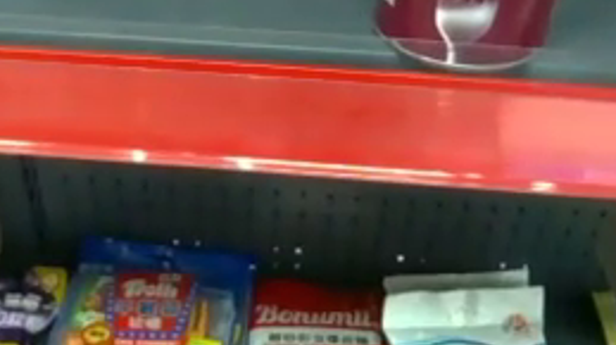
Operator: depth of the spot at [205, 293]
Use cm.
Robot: 68.7cm
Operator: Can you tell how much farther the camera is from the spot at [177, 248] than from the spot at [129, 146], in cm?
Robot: 42.8cm
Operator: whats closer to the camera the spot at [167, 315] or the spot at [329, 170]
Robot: the spot at [329, 170]
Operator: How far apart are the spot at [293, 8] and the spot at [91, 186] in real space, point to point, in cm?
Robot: 43.9cm
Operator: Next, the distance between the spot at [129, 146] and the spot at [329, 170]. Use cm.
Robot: 7.7cm
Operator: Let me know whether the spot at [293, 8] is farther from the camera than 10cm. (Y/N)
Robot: Y
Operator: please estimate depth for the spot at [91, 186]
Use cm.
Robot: 70.5cm
